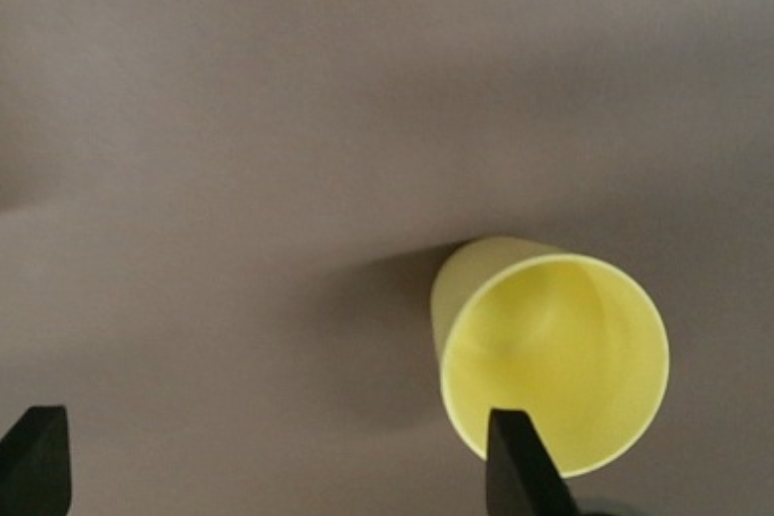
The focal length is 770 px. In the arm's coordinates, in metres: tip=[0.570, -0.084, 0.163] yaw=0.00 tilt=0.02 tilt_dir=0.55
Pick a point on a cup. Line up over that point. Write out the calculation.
Cup: at (546, 330)
Going straight down, the gripper lands at: (295, 284)
Offset right in the image ≈ 0.106 m
Offset up in the image ≈ -0.021 m
Image right, in the arm's axes = (cos(yaw), sin(yaw)) = (cos(0.00), sin(0.00)) = (1.000, 0.000)
Image up, in the arm's axes = (-sin(yaw), cos(yaw)) = (0.000, 1.000)
Move = offset right × image right + offset up × image up = 0.106 × (1.000, 0.000) + (-0.021) × (0.000, 1.000) = (0.106, -0.021) m
Goal = tip + move = (0.570, -0.084) + (0.106, -0.021) = (0.676, -0.105) m
Length of the move = √(0.106² + (-0.021)²) = 0.108 m
Lined up before the move (within 0.02 m)? 0.108 ≥ 0.02, so no
